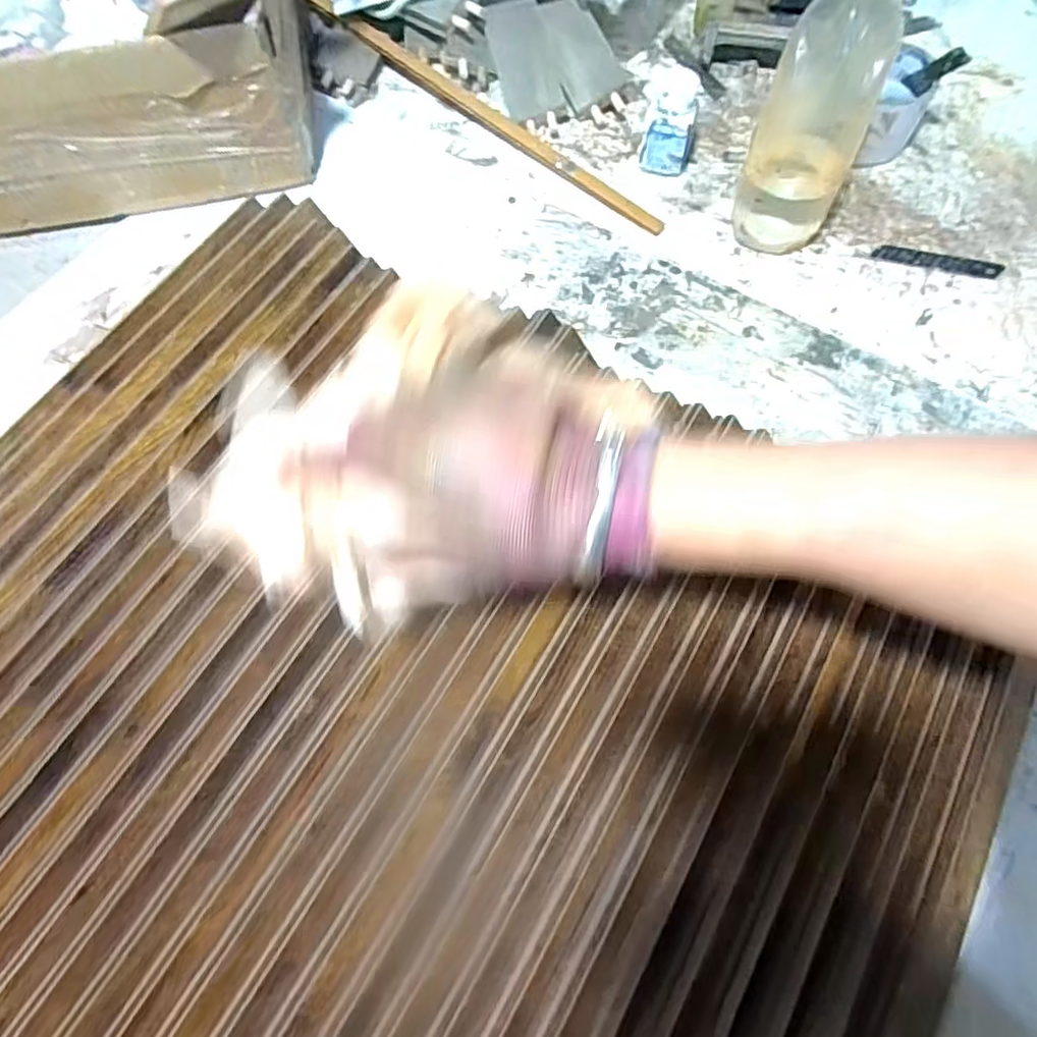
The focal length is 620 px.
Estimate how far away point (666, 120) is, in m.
0.505
